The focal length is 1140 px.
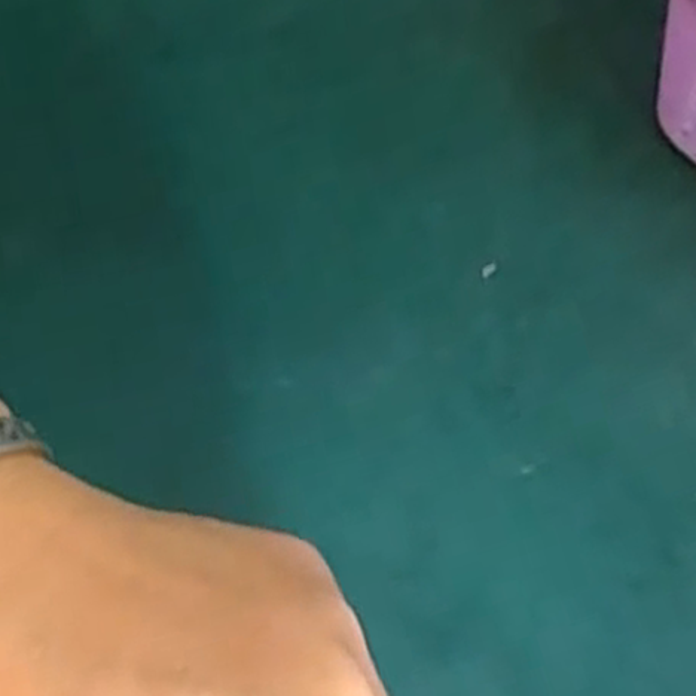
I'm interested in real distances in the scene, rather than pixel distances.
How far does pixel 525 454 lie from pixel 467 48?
0.349 ft

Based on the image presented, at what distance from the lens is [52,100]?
273 millimetres

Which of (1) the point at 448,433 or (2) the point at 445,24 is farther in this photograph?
(2) the point at 445,24

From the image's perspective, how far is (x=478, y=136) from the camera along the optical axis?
0.909 feet

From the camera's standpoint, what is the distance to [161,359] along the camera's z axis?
243mm

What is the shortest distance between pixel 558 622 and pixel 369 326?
0.072 metres

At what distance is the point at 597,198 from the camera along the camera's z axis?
0.898ft

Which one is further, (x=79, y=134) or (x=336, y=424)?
(x=79, y=134)

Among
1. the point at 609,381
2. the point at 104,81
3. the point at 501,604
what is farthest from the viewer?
the point at 104,81

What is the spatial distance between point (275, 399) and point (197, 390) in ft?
0.055

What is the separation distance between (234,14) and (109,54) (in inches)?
1.34

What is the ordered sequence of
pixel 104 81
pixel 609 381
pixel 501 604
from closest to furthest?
pixel 501 604 → pixel 609 381 → pixel 104 81

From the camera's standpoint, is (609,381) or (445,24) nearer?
(609,381)

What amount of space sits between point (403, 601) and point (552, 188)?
4.12 inches

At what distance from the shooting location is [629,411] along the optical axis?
250 mm

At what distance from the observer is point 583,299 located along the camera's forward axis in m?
0.262

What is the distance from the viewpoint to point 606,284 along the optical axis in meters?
0.264

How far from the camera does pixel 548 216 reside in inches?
10.65

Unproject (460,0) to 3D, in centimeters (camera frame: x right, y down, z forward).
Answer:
(2.8, -8.9, 29.6)

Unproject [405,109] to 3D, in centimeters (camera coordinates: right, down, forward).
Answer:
(1.4, -5.8, 27.7)

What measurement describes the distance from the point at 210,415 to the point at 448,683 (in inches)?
2.79

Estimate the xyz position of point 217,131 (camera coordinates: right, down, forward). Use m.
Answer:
(-0.032, -0.053, 0.274)

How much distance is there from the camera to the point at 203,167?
10.60 inches
